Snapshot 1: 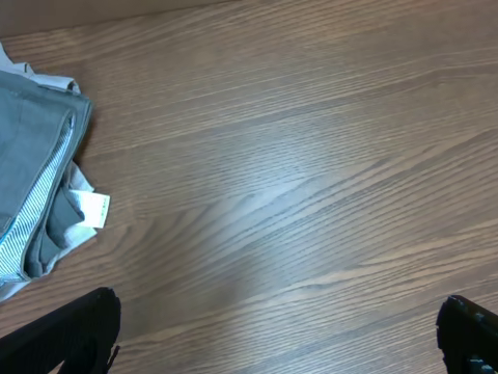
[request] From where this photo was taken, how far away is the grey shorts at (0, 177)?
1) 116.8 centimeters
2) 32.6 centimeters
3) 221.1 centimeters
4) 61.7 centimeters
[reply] 2
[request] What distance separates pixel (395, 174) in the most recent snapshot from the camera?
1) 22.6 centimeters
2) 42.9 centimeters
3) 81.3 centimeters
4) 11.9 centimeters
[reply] 2
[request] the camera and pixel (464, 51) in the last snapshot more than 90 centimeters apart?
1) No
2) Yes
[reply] 1
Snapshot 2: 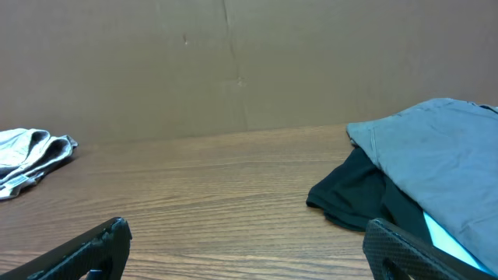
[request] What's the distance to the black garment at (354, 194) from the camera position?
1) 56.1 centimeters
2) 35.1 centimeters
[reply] 2
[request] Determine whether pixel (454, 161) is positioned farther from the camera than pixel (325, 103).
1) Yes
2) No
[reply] 2
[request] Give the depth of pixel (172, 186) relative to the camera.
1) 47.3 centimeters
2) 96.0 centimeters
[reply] 1
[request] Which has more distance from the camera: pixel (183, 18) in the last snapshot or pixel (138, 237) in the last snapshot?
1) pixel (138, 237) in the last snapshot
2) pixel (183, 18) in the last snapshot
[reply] 2
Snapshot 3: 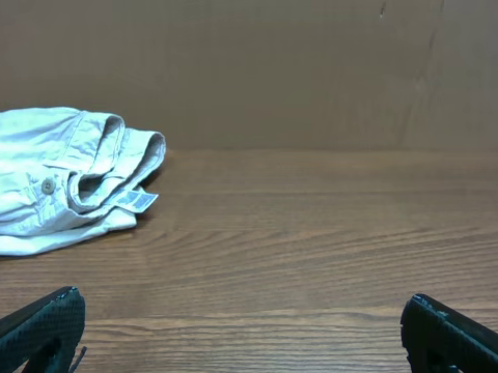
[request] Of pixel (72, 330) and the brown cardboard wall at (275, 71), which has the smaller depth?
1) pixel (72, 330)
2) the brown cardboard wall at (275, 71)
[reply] 1
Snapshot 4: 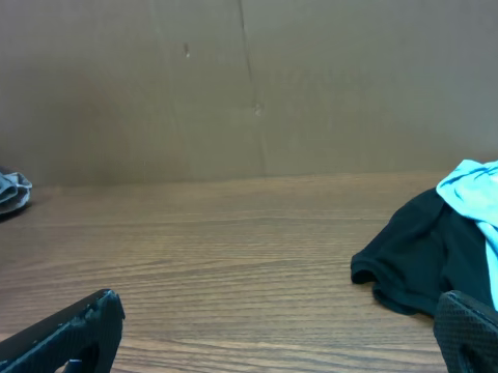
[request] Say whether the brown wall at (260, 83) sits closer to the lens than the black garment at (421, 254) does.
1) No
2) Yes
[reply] 1
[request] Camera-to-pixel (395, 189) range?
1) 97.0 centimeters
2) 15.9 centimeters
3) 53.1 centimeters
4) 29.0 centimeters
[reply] 3
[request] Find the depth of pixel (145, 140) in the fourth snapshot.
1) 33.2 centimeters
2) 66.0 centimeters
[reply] 2
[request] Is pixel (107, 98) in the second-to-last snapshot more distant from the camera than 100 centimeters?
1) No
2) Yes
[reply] 1
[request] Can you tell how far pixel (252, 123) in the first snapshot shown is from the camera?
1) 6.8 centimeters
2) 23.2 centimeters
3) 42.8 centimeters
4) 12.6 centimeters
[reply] 3
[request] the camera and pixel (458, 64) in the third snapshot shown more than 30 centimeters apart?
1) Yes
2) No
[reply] 1
